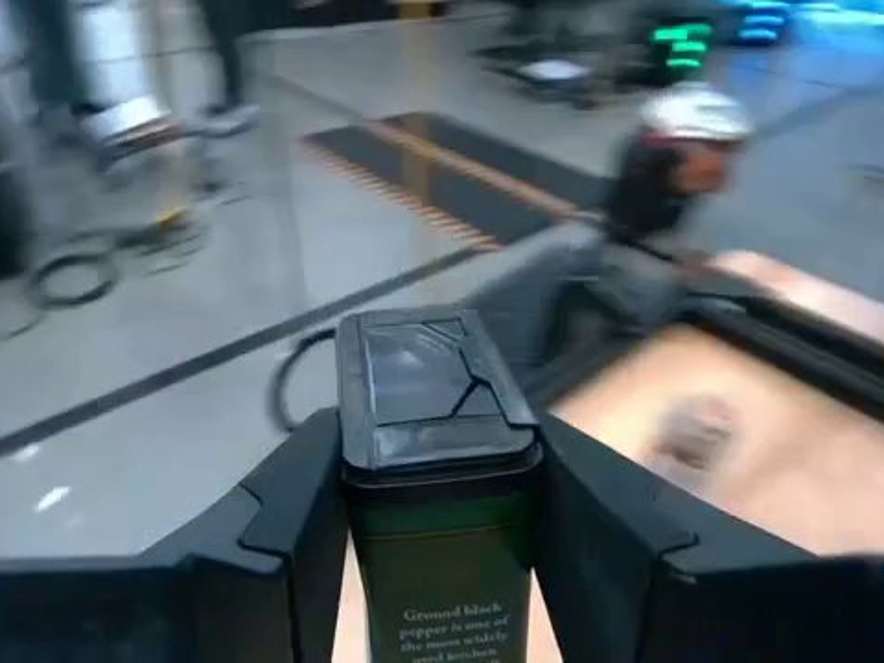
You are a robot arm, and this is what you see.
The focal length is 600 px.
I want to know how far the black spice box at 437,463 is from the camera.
9 cm
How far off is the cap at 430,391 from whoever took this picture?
10 cm
